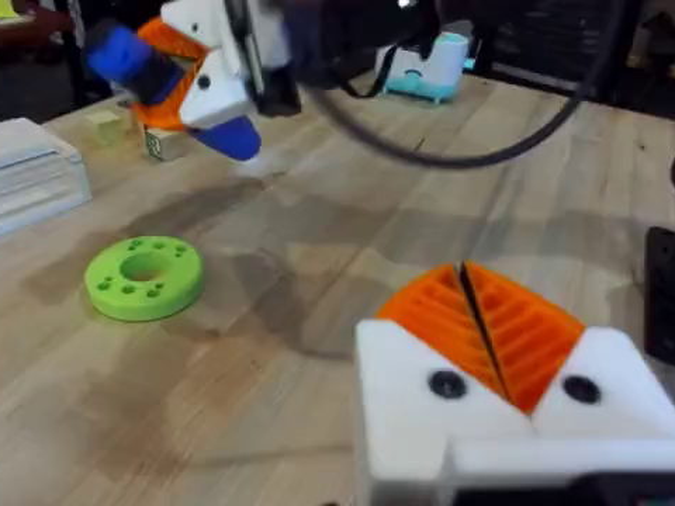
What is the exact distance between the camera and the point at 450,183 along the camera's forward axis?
596 mm

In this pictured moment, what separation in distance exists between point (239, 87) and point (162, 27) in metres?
0.08

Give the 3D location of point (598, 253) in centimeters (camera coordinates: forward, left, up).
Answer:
(50.2, -25.6, -0.1)

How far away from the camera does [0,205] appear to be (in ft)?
1.52

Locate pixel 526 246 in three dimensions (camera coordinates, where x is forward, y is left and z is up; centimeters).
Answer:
(50.4, -18.6, 0.6)

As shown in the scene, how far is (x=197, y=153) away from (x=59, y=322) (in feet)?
0.94

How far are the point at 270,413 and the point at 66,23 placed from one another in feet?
4.68

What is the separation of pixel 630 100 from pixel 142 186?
1.50 meters

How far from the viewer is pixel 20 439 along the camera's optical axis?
0.30 metres

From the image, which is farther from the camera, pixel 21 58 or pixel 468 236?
pixel 21 58

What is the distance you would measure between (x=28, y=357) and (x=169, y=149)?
0.30 m

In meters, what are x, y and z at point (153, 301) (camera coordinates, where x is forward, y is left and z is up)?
(0.376, 0.135, -0.036)

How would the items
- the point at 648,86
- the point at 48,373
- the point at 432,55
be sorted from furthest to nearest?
the point at 648,86 → the point at 432,55 → the point at 48,373

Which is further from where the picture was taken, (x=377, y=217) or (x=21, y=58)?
(x=21, y=58)

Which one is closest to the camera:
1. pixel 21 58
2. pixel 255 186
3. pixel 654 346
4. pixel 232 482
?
pixel 232 482

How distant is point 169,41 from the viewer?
38.0cm

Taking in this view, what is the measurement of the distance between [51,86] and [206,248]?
3.02m

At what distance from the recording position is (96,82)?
261.9 cm

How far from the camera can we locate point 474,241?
1.653 feet

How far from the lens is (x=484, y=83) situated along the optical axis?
2.932ft

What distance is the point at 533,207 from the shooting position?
0.56 meters

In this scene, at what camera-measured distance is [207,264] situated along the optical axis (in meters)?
0.44

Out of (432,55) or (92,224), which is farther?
(432,55)
